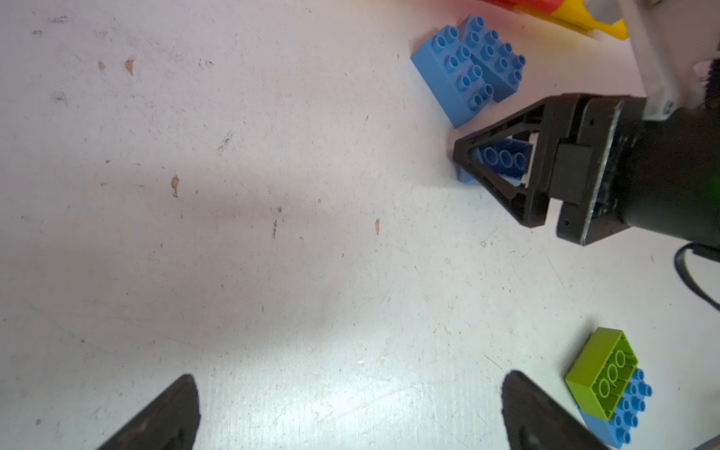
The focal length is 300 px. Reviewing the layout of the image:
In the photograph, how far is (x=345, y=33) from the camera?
21.5 centimetres

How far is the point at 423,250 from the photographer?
220mm

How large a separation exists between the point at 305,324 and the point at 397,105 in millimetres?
158

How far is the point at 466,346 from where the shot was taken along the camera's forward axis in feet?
0.741

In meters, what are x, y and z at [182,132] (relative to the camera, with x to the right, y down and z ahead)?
(-0.098, -0.048, 0.161)

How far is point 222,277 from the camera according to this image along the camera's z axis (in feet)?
0.530

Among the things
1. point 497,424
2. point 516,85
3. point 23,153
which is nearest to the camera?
point 23,153

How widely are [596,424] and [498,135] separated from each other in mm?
238

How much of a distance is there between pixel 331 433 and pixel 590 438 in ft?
0.475

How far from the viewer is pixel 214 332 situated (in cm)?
15.7

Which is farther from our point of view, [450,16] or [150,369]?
[450,16]

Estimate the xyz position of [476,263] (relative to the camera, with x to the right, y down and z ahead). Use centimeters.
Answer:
(8.9, 2.8, 24.0)

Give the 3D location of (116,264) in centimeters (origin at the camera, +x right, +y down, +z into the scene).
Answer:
(-11.9, 1.8, 14.2)

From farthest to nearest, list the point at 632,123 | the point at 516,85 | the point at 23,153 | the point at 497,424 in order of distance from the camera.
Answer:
the point at 516,85 → the point at 497,424 → the point at 632,123 → the point at 23,153

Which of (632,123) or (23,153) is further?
(632,123)

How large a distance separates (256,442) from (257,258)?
0.091 m

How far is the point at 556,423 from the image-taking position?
0.238 feet

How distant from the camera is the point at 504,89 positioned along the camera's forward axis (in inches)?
10.17

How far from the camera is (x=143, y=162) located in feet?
0.498

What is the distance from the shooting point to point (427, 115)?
0.238m

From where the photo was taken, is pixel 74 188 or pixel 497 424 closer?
pixel 74 188

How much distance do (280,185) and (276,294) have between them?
61 mm
